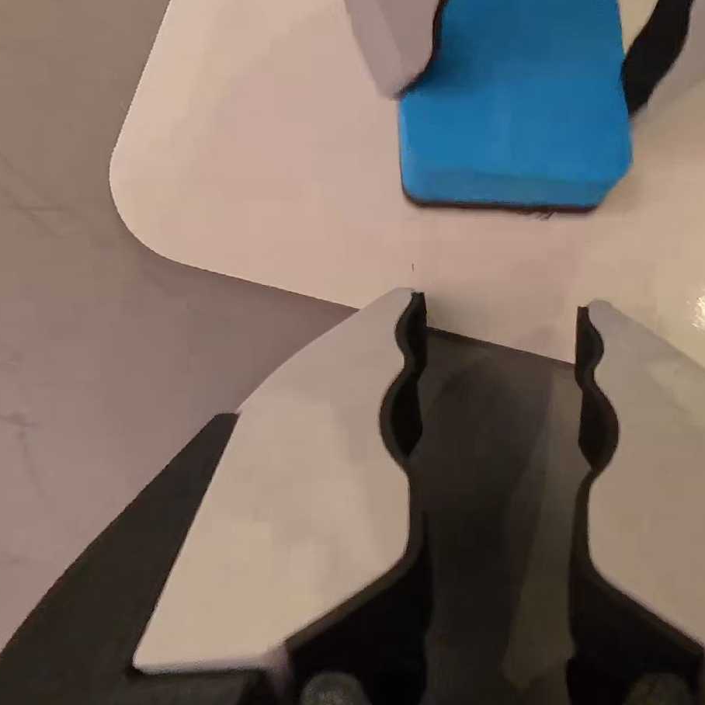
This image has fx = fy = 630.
what is distance of point 607,355 to the camera
Give it in inches. No need to be exact. Answer in JSON.
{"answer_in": 4}
Find the depth of point 295,452. Give it in inches. No need to be exact. Answer in JSON.
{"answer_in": 4}
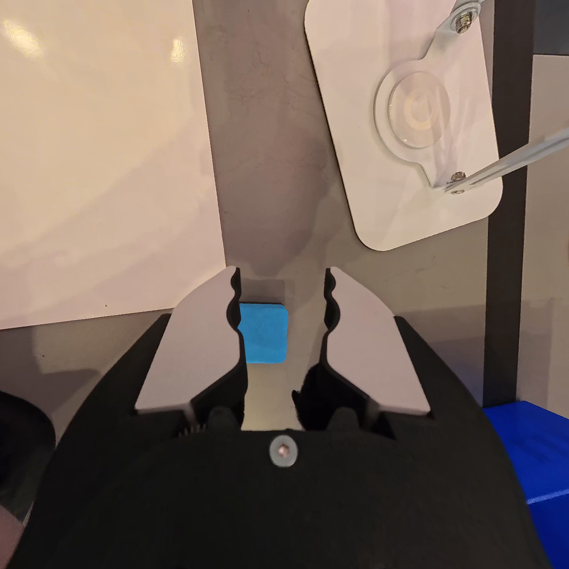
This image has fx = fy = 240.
what is distance of point 345,391 to the camera
Give it in inches. No need to be exact. Answer in JSON.
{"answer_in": 3}
Find the depth of the whiteboard at 101,154. Give it in inches. No need to be exact. Answer in JSON.
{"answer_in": 7}
